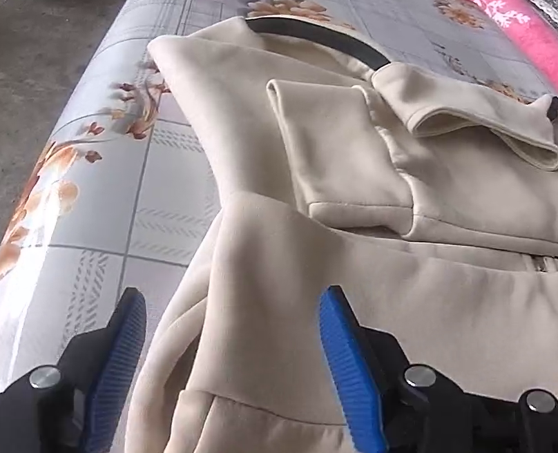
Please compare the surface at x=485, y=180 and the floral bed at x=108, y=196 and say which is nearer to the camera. floral bed at x=108, y=196
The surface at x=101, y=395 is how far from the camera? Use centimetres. 7.3
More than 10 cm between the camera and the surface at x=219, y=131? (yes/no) Yes.
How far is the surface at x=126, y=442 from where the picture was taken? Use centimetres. 13.4
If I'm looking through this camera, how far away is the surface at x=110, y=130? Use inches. 9.1
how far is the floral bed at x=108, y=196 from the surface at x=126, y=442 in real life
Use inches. 4.8
